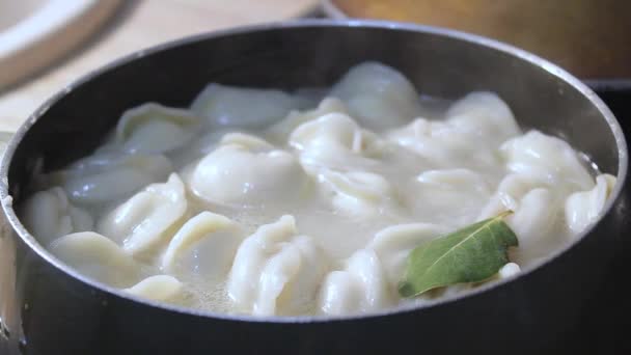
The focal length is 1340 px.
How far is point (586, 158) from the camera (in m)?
0.492
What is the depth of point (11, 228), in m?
0.391
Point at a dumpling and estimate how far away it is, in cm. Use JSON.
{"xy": [109, 176], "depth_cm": 48.3}
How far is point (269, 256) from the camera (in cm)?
42.7
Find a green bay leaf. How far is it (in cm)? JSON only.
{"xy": [459, 256], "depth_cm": 40.9}
